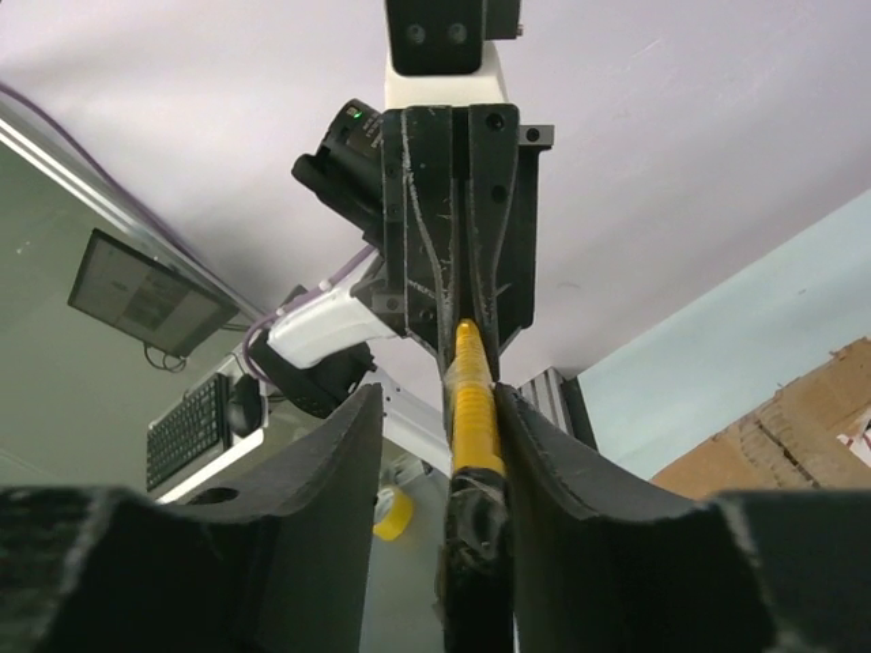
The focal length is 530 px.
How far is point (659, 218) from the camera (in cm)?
79.5
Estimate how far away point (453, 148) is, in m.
0.234
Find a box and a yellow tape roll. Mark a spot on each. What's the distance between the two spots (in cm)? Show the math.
Box: pixel (806, 438), depth ~ 35.6 cm
Yellow tape roll: pixel (395, 509), depth ~ 96.4 cm
Difference across the image ~ 41.6 cm
Depth difference = 96.4 - 35.6 = 60.8 cm
Total distance = sqrt(difference across the image**2 + depth difference**2) = sqrt(41.6**2 + 60.8**2) = 73.7 cm
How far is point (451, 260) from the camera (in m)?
0.205
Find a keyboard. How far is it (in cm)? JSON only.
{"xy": [195, 429], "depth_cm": 91.2}
